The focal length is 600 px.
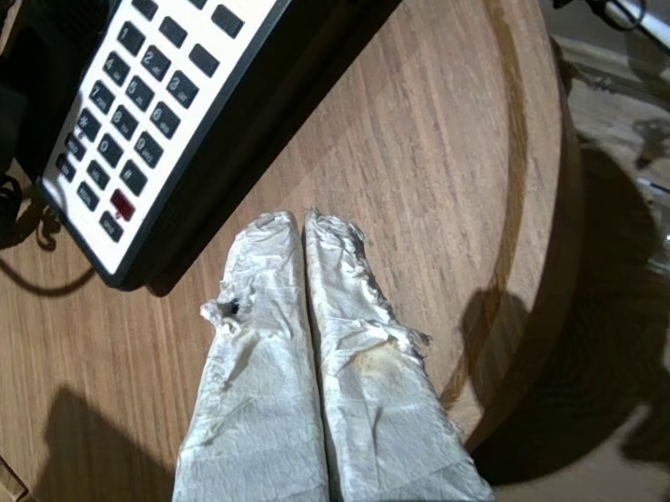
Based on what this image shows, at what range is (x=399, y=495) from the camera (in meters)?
0.072

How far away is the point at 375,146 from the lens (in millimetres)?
253

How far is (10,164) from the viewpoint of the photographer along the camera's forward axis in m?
0.285

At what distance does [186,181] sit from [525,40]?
0.450 ft

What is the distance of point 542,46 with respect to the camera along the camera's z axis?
222mm

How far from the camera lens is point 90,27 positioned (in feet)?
0.876

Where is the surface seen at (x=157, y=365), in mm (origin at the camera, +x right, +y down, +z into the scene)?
(-88, 56, 286)

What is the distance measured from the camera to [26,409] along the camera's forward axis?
1.069 ft

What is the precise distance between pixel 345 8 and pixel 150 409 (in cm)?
20.2

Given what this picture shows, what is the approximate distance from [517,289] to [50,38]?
240 millimetres

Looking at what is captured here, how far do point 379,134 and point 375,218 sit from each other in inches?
1.35

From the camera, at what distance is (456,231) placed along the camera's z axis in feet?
0.777

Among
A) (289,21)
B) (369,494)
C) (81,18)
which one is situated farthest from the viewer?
(81,18)

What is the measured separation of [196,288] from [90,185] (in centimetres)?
7.0

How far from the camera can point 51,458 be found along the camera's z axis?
315 millimetres

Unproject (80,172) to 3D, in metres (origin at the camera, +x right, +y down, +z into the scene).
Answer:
(-0.122, -0.038, 0.276)

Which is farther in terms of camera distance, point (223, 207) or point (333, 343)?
point (223, 207)

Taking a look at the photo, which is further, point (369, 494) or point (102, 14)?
point (102, 14)

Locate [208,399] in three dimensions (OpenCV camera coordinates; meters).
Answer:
(-0.018, 0.020, 0.081)

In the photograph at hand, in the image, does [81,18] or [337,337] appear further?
[81,18]

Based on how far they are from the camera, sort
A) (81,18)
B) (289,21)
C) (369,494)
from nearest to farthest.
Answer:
1. (369,494)
2. (289,21)
3. (81,18)

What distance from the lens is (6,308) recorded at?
1.123 ft
